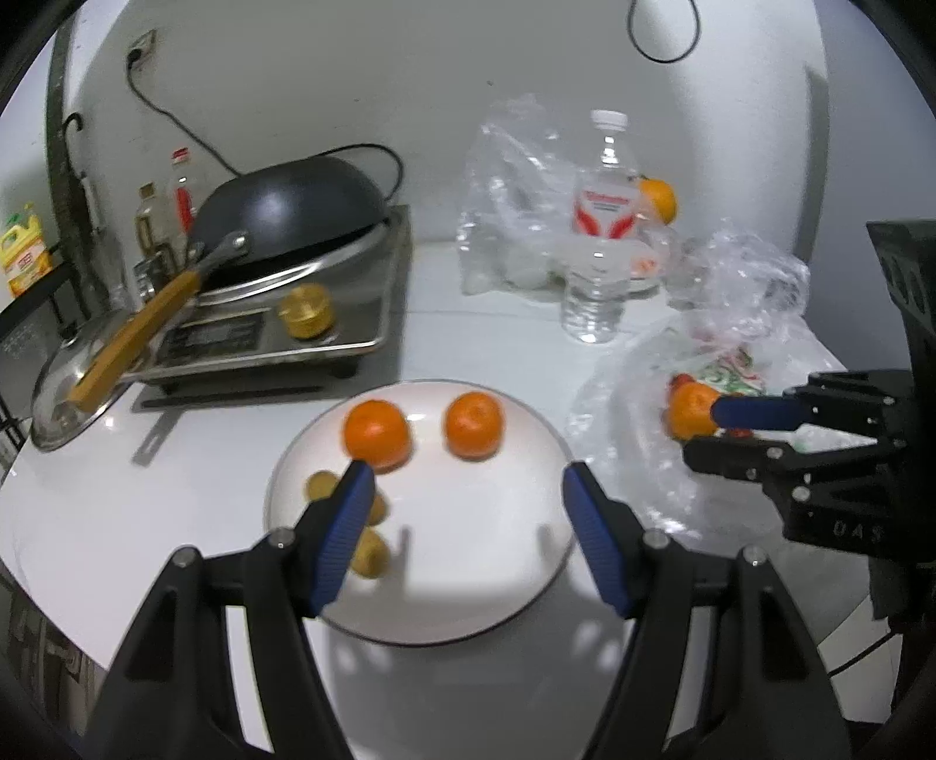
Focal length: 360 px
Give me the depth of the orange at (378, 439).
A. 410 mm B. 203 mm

B

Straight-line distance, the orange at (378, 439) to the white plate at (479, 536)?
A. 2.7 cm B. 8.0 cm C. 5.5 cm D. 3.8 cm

B

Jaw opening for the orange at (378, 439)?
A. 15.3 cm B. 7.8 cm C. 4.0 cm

C

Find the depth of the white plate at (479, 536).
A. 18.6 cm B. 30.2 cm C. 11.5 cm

A

